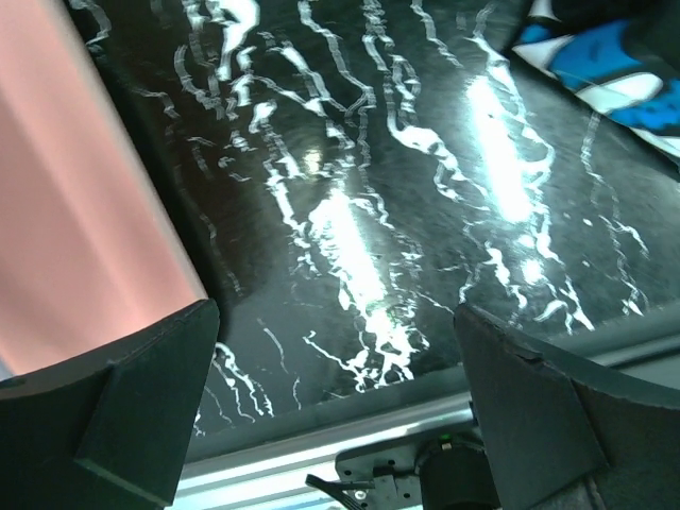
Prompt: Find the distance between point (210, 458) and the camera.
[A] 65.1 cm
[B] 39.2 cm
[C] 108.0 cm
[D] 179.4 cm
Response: [B]

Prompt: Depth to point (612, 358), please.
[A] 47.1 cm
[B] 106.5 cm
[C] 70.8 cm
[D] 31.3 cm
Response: [D]

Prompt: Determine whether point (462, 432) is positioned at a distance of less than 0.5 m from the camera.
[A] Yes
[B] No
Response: [A]

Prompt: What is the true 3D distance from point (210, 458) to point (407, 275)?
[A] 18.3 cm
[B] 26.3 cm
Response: [B]

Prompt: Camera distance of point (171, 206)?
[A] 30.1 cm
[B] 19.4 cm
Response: [A]

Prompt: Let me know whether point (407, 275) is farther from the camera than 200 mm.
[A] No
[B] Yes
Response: [B]

